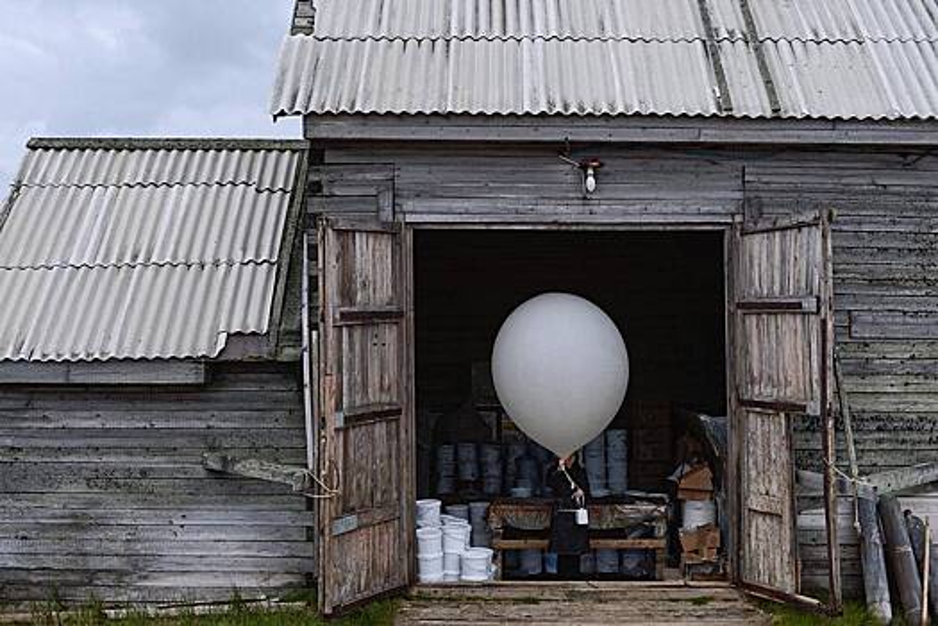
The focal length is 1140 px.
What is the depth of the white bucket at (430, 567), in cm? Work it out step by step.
Endpoints: (430, 553), (430, 583)
Actual size ≈ 22.4 cm
Size in the image = 583 − 553 = 30 px
Depth = focal length × actual size ÷ size in the image = 1140 × 22.4 ÷ 30 = 851.2 cm
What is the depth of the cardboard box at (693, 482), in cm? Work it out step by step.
Endpoints: (677, 484), (713, 484)
Actual size ≈ 29.4 cm
Size in the image = 713 − 677 = 36 px
Depth = focal length × actual size ÷ size in the image = 1140 × 29.4 ÷ 36 = 931.0 cm
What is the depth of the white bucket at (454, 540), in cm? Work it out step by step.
Endpoints: (459, 522), (459, 554)
Actual size ≈ 24.3 cm
Size in the image = 554 − 522 = 32 px
Depth = focal length × actual size ÷ size in the image = 1140 × 24.3 ÷ 32 = 865.7 cm
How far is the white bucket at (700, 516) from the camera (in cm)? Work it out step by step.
Endpoints: (681, 514), (715, 514)
Actual size ≈ 27.7 cm
Size in the image = 715 − 681 = 34 px
Depth = focal length × actual size ÷ size in the image = 1140 × 27.7 ÷ 34 = 928.8 cm
